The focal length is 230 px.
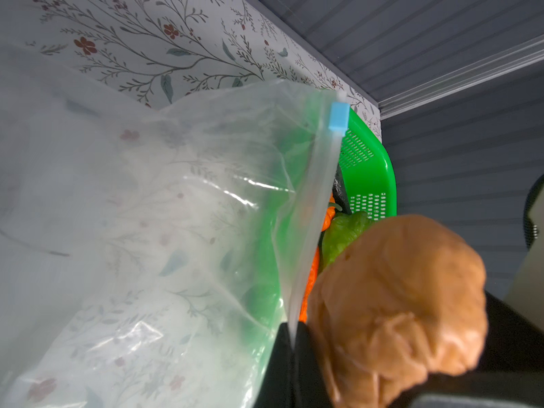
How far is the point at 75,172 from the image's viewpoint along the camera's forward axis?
21.2cm

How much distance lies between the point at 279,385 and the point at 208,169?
250 millimetres

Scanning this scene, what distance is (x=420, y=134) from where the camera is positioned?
61.3 centimetres

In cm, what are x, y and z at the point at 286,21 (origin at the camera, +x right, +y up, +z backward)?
(2.9, 32.4, -43.3)

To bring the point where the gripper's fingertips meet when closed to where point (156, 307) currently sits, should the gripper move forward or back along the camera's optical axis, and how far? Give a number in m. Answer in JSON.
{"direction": "forward", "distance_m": 0.147}

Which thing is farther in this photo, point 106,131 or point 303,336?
point 106,131

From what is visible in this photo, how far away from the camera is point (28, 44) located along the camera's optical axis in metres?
0.20

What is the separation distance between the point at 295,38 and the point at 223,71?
0.21m

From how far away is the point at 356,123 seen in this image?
1.148 ft

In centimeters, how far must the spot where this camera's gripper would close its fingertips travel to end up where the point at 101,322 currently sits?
20.1

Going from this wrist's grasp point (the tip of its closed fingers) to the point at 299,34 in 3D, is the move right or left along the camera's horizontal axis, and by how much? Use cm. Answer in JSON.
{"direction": "right", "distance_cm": 4.9}

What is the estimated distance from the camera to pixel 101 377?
0.21 metres

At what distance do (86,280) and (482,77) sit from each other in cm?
79.8

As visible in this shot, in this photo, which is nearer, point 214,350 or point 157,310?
point 157,310

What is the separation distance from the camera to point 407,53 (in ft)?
1.61

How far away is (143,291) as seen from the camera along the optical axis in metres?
0.23

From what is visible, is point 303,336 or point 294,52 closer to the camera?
point 303,336

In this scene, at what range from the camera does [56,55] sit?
0.692 ft

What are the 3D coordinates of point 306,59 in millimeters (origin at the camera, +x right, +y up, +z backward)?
(68, 260, -436)

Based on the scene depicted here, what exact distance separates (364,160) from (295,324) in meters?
0.39

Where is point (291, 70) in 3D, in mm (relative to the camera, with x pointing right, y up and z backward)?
(37, 222, -406)

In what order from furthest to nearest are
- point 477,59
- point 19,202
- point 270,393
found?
point 477,59
point 19,202
point 270,393

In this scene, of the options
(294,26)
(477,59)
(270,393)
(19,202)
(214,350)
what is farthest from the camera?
(477,59)

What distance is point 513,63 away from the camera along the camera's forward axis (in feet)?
1.51

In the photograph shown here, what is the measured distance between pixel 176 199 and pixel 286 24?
0.39 meters

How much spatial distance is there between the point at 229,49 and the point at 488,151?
603 mm

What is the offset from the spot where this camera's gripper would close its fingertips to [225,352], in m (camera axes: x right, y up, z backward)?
(-0.062, -0.116, -0.188)
